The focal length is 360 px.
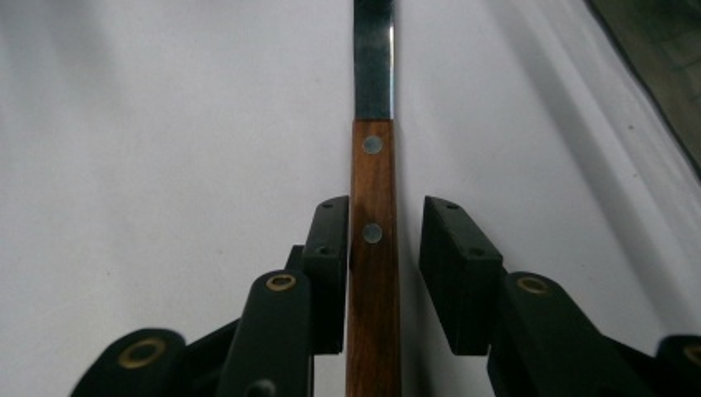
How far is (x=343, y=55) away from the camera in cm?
12.7

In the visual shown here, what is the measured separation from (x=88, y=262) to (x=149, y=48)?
0.082 metres

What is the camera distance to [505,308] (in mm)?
61

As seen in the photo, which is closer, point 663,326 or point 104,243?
point 663,326

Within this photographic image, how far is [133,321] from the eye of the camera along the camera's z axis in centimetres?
11.9

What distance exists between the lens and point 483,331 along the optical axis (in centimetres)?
6.8

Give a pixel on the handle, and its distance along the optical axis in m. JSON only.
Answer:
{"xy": [374, 248], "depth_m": 0.090}

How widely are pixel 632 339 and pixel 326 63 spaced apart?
128 millimetres

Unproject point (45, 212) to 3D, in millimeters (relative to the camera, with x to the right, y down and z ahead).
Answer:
(-110, 5, 129)

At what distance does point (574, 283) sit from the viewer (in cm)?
10.7

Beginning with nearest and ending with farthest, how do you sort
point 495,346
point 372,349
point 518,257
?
1. point 495,346
2. point 372,349
3. point 518,257

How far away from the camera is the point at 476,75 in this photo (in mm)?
121

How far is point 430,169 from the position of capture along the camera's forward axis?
0.117 meters

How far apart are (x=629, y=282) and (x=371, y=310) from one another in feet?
0.260

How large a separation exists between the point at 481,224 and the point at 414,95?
4.8 centimetres

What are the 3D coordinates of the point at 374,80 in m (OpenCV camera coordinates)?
(0.008, -0.040, 0.121)

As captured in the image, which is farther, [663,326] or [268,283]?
[663,326]

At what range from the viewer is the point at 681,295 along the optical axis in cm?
10.3
